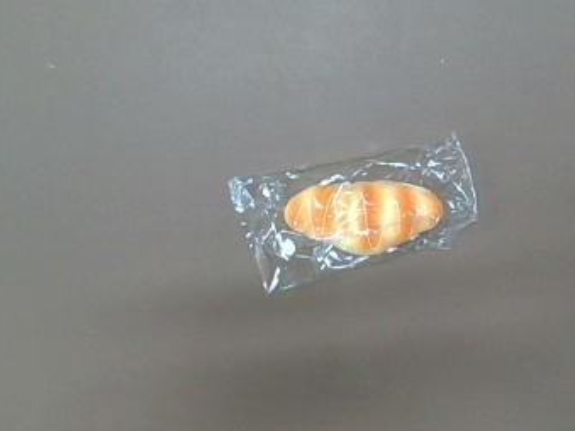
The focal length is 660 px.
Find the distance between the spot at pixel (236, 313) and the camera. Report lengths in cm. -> 59.1 cm
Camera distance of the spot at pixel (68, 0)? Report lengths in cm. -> 56.3 cm
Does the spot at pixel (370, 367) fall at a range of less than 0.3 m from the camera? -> No
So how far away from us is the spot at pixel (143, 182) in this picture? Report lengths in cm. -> 58.1 cm
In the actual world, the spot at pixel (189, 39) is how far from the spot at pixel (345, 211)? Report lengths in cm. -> 19.5 cm
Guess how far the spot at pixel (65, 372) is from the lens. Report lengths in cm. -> 60.9 cm
